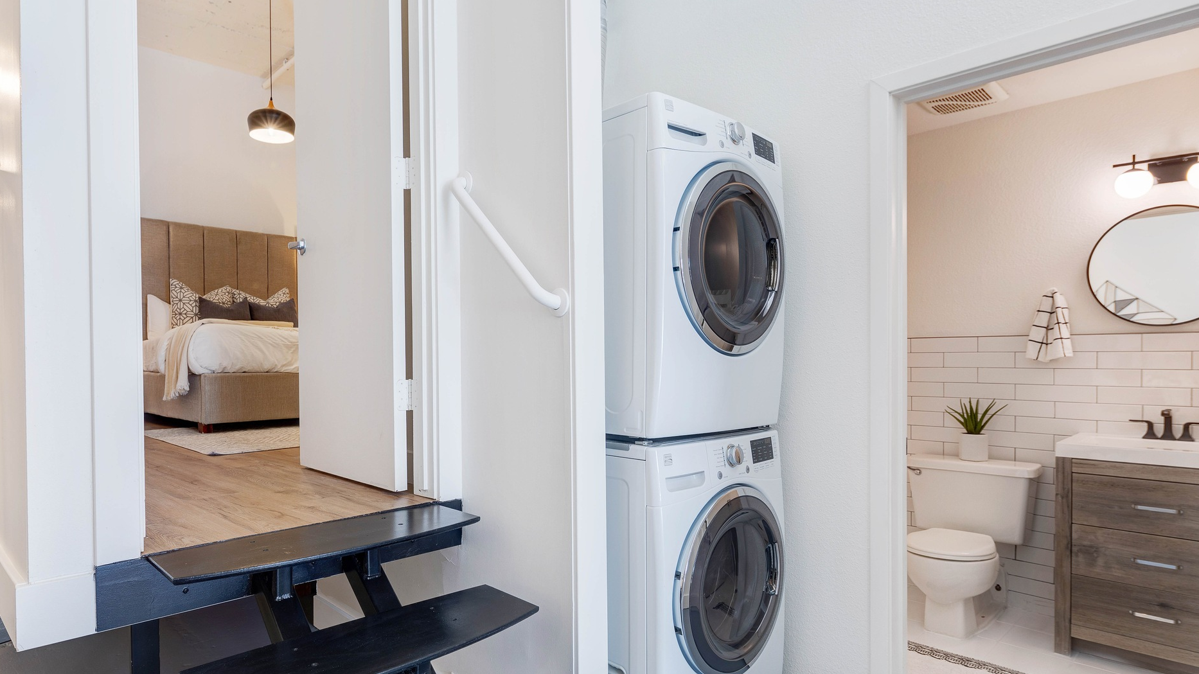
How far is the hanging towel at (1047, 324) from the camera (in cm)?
297.7
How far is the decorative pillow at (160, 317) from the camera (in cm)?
489.5
